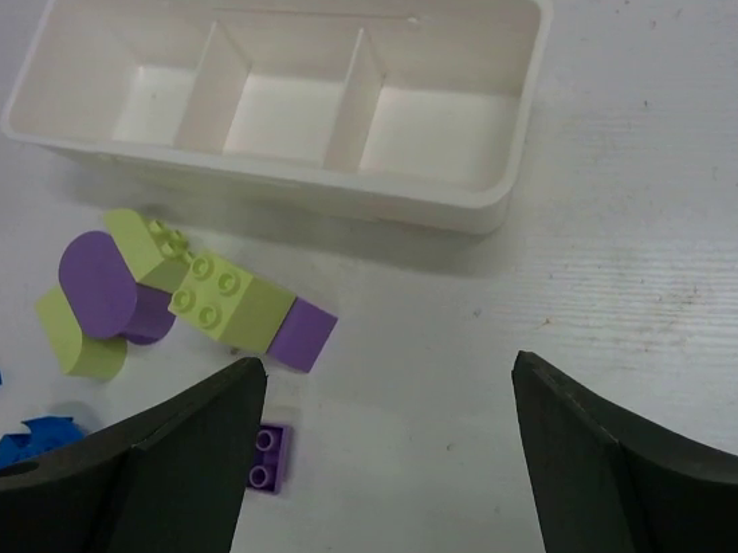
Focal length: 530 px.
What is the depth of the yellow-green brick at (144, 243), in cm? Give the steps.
Real span ≈ 2.9 cm
Edges: (131, 271), (156, 220)
Span in the image = √((156 − 131)² + (271 − 220)²) = 57 px
Distance from the camera = focal length × real span / span in the image = 530 × 2.9 / 57 = 27.0 cm
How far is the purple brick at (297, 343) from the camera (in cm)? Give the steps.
Real span ≈ 3.1 cm
Edges: (287, 364), (317, 307)
Span in the image = √((317 − 287)² + (364 − 307)²) = 64 px
Distance from the camera = focal length × real span / span in the image = 530 × 3.1 / 64 = 25.7 cm
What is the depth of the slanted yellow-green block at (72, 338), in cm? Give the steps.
Real span ≈ 5.4 cm
Edges: (35, 308), (116, 374)
Span in the image = √((116 − 35)² + (374 − 308)²) = 104 px
Distance from the camera = focal length × real span / span in the image = 530 × 5.4 / 104 = 27.5 cm
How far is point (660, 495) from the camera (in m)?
0.06
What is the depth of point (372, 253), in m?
0.27
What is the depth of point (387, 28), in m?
0.25
